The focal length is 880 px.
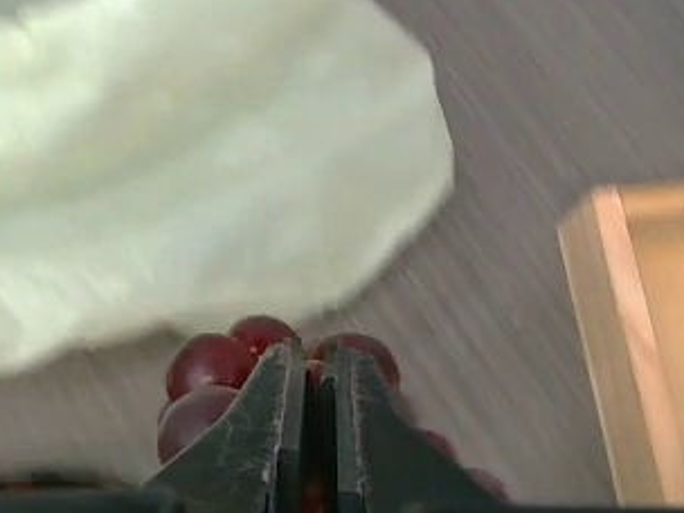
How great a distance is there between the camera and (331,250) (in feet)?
1.304

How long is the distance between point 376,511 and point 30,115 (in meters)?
0.261

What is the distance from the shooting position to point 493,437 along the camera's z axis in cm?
46.8

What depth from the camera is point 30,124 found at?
1.000 ft

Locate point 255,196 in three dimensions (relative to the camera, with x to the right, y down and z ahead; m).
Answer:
(-0.036, -0.025, 0.367)

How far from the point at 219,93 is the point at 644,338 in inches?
9.63

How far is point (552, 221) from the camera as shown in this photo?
0.512 m

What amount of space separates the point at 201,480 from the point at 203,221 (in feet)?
0.909

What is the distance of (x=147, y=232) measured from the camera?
352 millimetres

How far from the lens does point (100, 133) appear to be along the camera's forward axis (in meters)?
0.322

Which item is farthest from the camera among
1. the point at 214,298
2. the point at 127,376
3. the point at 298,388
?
the point at 127,376

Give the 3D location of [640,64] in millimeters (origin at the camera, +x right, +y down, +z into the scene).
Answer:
(188, -121, 555)

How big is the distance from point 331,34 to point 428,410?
0.206 m

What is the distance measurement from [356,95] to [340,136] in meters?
0.019

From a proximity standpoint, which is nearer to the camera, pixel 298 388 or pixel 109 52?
pixel 298 388

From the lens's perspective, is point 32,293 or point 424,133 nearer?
point 32,293

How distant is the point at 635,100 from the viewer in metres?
0.546

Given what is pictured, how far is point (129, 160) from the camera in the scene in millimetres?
346

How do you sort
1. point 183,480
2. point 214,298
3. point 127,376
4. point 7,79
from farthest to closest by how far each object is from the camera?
1. point 127,376
2. point 214,298
3. point 7,79
4. point 183,480

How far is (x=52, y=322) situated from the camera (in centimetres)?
34.0

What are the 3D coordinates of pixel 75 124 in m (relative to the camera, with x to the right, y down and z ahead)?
(-0.094, -0.047, 0.311)

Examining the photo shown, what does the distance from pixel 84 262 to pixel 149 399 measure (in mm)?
127

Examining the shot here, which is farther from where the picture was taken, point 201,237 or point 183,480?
point 201,237
